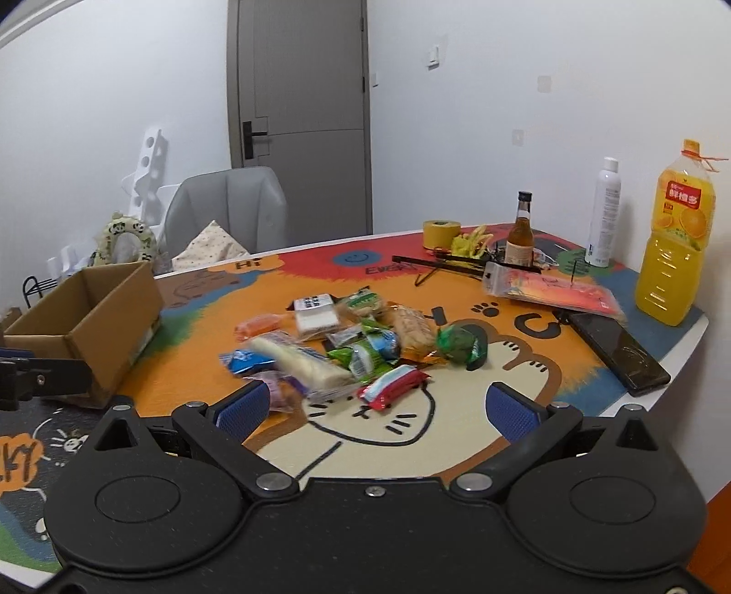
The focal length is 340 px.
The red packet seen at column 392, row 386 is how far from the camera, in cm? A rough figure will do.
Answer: around 31 centimeters
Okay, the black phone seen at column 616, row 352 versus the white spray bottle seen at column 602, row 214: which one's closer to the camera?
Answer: the black phone
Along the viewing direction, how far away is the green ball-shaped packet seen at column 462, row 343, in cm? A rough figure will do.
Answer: around 35 centimeters
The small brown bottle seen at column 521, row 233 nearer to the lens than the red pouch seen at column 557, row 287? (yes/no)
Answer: no
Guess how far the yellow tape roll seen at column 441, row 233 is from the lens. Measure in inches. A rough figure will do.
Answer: around 27 inches
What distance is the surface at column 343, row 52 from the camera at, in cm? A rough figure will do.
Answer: around 173 centimeters
